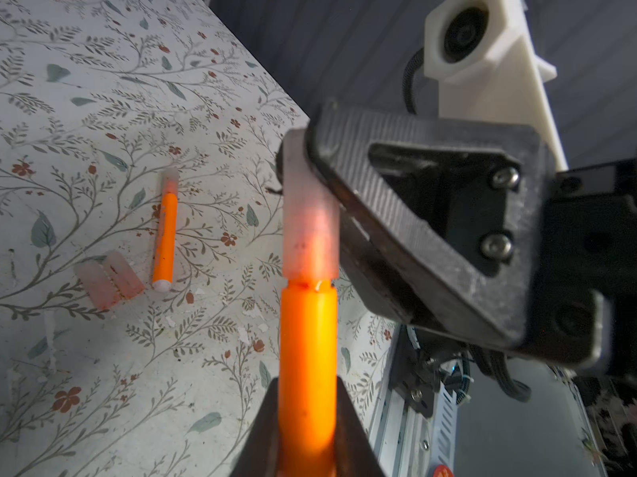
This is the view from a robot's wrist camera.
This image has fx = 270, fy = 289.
**Roughly how far is the spot at (299, 231) from the spot at (473, 396) in the actual scene?**
~50.7cm.

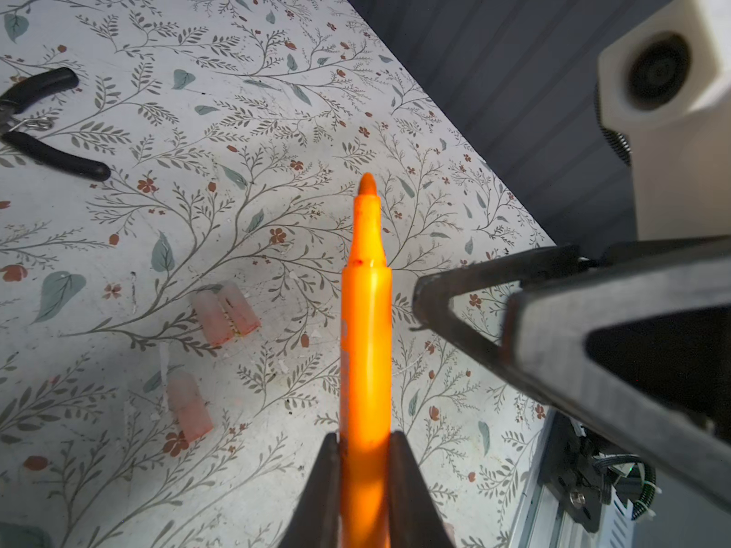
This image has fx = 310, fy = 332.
**Roughly how far is the spot at (88, 100) from the spot at (70, 330) in the actual scene?**
~18.5cm.

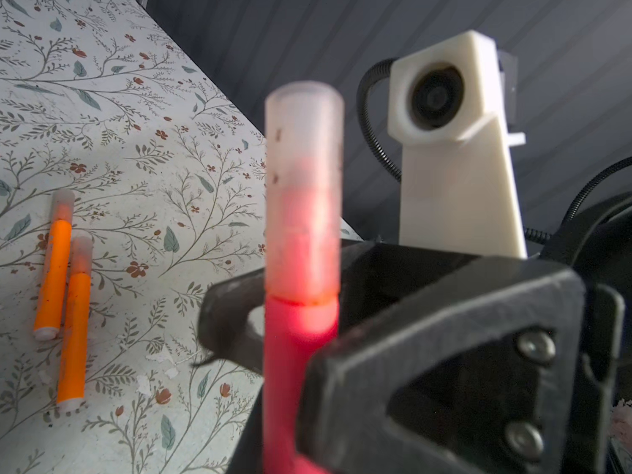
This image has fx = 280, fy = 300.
**Roughly how far is the spot at (35, 7) from the spot at (289, 14) in the actual scene?**
~38.1cm.

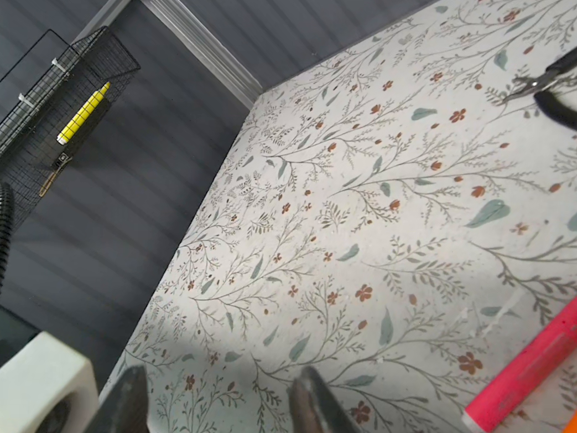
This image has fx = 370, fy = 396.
**Roughly how far is the spot at (3, 93) from the spot at (575, 194) in the actual scene?**
~77.3cm.

